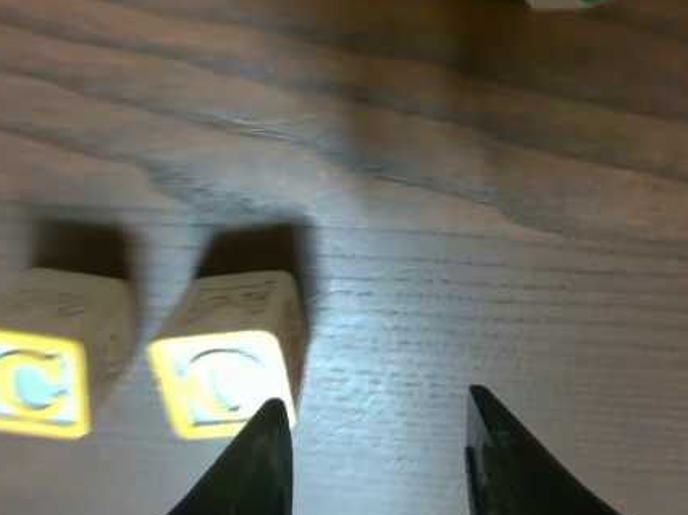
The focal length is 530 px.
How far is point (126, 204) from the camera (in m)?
0.14
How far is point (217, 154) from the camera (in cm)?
13.2
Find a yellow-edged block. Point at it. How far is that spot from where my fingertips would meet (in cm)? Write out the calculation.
Where the fingertips would meet: pixel (361, 436), depth: about 9.5 cm
Yellow-edged block: pixel (42, 351), depth: about 12.0 cm
Forward = object depth - fingertip depth = 12.0 - 9.5 = 2.5 cm
Right of the fingertips: about -7.4 cm
Down from the fingertips: about -1.0 cm
Straight-line distance = sqrt(forward^2 + right^2 + down^2) = sqrt(2.5^2 + (-7.4)^2 + (-1.0)^2) = 7.9 cm
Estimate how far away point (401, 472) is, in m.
0.17
